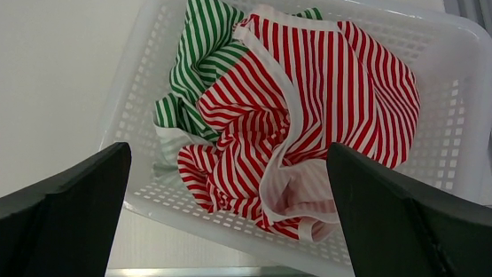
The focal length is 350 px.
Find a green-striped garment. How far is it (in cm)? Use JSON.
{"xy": [208, 51], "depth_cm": 37.5}
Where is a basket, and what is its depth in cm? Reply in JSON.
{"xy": [449, 52], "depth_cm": 36.2}
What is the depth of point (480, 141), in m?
0.312
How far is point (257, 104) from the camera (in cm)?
32.1
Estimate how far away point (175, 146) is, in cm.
37.6
